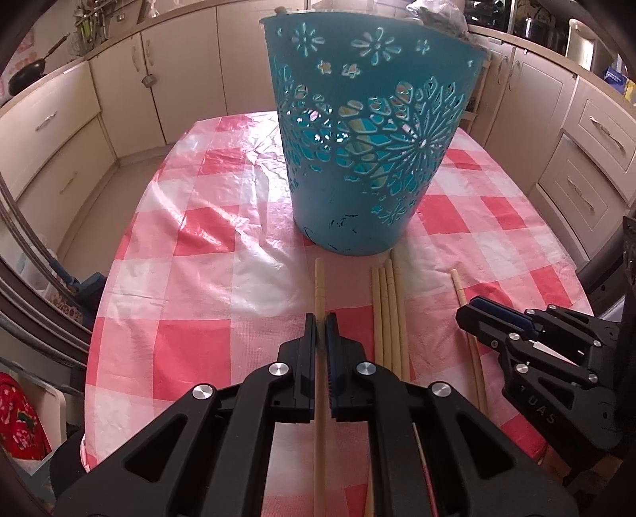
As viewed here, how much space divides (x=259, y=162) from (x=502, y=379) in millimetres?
306

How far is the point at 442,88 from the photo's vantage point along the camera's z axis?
0.252 ft

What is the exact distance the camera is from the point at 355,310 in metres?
0.156

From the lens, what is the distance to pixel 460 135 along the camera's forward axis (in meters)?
0.345

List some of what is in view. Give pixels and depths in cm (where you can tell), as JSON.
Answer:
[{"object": "teal cut-out bin", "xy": [366, 131], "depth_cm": 9.9}, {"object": "counter", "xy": [78, 67]}]

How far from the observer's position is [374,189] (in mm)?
128

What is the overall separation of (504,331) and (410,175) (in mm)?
110

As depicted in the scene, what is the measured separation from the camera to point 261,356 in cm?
13.5

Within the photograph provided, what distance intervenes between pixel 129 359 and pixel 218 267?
0.318 ft

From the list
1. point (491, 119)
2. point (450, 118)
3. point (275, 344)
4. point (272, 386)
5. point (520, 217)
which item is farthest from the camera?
point (491, 119)

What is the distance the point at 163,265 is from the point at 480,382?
24.9 cm

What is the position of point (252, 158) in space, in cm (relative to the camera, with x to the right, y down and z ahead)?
(-7.3, -11.6, 26.0)

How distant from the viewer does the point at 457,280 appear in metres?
0.171

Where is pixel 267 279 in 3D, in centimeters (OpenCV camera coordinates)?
(-3.4, 1.5, 16.8)

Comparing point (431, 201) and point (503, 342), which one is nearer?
point (503, 342)

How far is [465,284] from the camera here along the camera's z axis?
0.554ft

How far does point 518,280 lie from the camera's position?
17.1 cm

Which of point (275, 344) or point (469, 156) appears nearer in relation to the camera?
point (275, 344)
